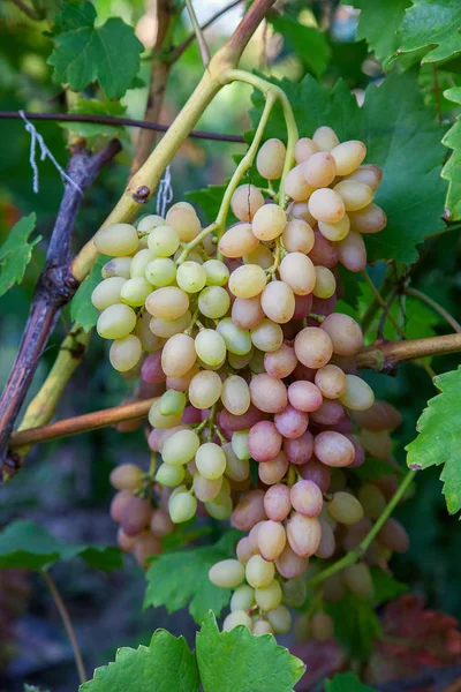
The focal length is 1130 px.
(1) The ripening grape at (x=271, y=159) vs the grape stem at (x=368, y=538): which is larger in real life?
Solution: The grape stem
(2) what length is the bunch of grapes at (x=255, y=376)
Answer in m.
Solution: 0.268 m
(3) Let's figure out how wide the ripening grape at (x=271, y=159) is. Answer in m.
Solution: 0.015 m
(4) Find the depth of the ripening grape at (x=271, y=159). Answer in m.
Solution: 0.644 m
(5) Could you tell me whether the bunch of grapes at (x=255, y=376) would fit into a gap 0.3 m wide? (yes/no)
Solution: Yes
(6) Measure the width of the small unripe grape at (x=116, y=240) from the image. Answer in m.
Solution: 0.019 m
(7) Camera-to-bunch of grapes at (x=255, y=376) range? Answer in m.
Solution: 0.625 m
